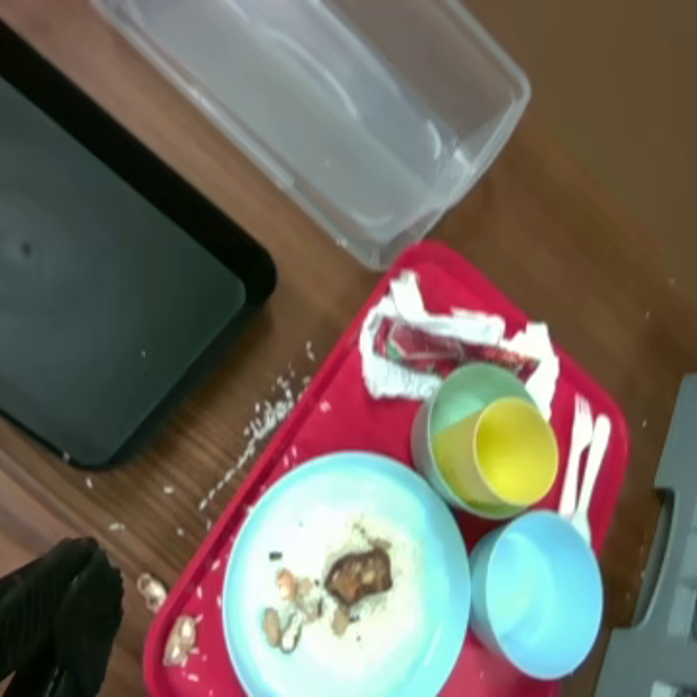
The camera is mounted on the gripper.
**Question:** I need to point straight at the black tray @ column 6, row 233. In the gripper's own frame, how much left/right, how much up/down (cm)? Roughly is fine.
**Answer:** left by 26 cm, down by 3 cm

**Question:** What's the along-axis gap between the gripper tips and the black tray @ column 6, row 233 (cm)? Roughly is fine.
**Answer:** approximately 31 cm

